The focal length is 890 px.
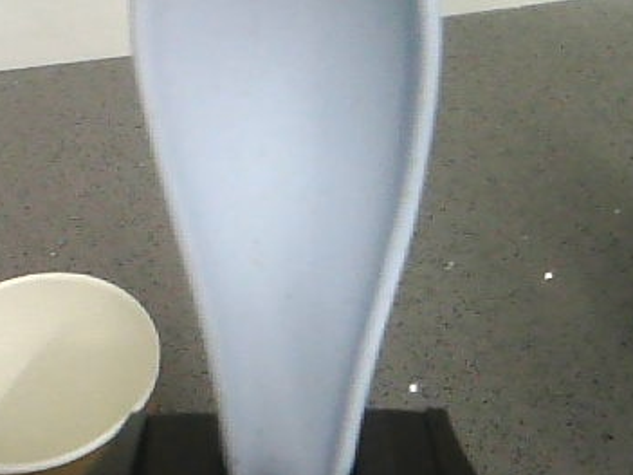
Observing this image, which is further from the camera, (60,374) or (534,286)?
(534,286)

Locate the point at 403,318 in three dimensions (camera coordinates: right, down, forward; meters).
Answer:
(0.049, 0.046, 0.507)

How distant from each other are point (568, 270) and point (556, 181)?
8.2 cm

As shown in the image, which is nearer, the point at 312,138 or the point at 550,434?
the point at 312,138

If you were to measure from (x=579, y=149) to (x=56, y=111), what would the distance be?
0.368 m

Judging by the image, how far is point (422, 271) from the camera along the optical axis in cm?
53.5

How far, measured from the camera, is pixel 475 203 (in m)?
0.580

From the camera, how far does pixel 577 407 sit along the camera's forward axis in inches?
18.45

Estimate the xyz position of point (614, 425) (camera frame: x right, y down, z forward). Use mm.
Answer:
(151, 96, 462)

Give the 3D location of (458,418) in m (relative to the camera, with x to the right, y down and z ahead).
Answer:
(0.073, 0.093, 0.462)

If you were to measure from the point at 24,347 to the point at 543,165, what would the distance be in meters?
0.380

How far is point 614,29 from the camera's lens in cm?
73.3

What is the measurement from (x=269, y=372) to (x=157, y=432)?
15 millimetres

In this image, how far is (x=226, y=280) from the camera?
10.8 centimetres

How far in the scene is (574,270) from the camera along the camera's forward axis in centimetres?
53.9

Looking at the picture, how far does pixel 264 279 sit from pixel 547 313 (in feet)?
1.412

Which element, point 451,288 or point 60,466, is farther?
point 451,288

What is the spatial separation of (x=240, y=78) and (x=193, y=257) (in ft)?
0.076

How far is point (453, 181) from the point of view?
59.6cm

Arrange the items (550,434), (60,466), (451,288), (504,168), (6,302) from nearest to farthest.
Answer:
1. (60,466)
2. (6,302)
3. (550,434)
4. (451,288)
5. (504,168)

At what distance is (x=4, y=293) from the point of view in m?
0.345

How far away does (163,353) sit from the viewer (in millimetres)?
486

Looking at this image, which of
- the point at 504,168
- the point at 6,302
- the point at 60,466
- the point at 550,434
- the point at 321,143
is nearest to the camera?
the point at 321,143
